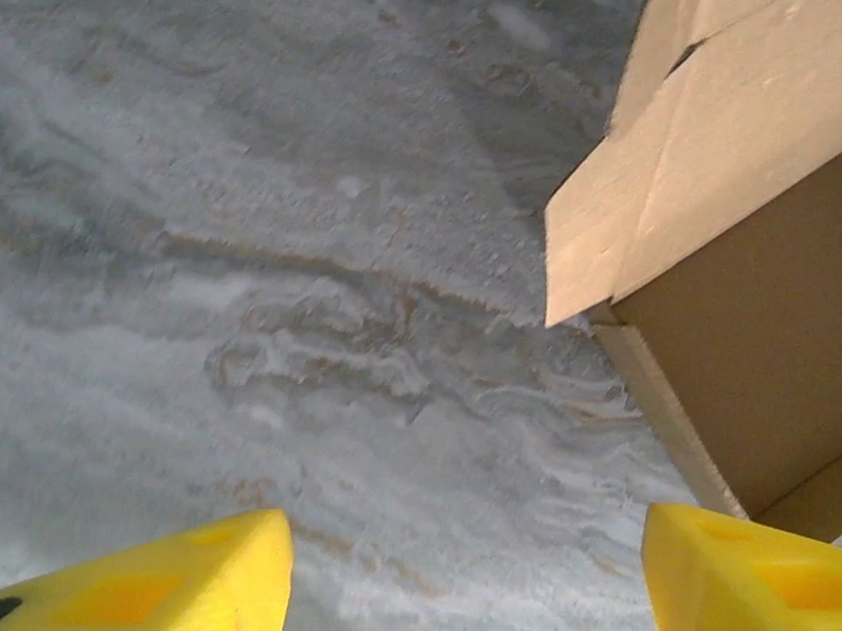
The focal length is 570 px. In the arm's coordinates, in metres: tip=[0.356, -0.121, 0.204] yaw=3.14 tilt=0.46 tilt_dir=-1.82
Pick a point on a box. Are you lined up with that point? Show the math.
Box: at (730, 239)
Going straight down, the gripper lands at: (418, 394)
Gap right in the picture ~ 0.161 m
Gap up in the picture ~ 0.076 m
Picture right, in the arm's axes = (cos(yaw), sin(yaw)) = (cos(3.14), sin(3.14)) = (-1.000, 0.002)
Picture up, in the arm's axes = (-sin(yaw), cos(yaw)) = (-0.002, -1.000)
Move = gap right * picture right + gap up * picture up = 0.161 * (-1.000, 0.002) + 0.076 * (-0.002, -1.000) = (-0.161, -0.076) m
Target = tip + move = (0.356, -0.121) + (-0.161, -0.076) = (0.195, -0.197) m
Length of the move = sqrt((-0.161)**2 + (-0.076)**2) = 0.178 m
Lined up (within 0.02 m)? 0.178 >= 0.02, so no
